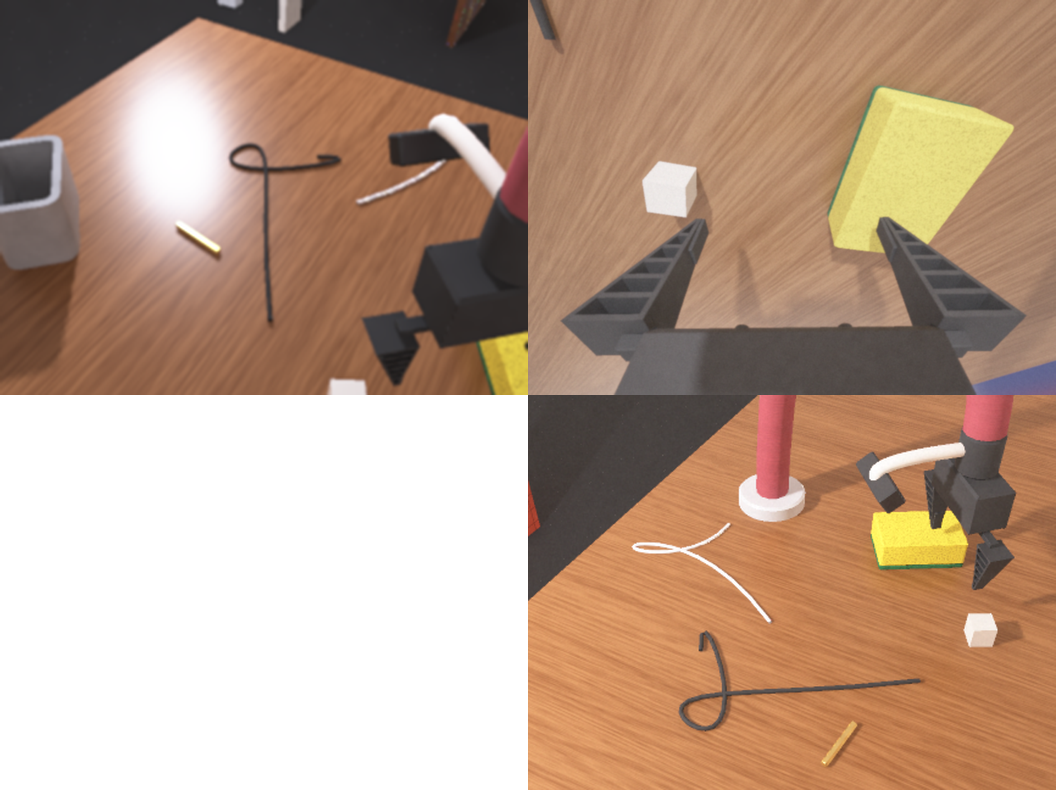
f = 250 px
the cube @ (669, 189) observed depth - 16.0 centimetres
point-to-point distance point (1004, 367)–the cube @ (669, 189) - 60.7 centimetres
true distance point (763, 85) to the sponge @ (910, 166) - 9.9 centimetres
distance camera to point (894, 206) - 15.7 centimetres
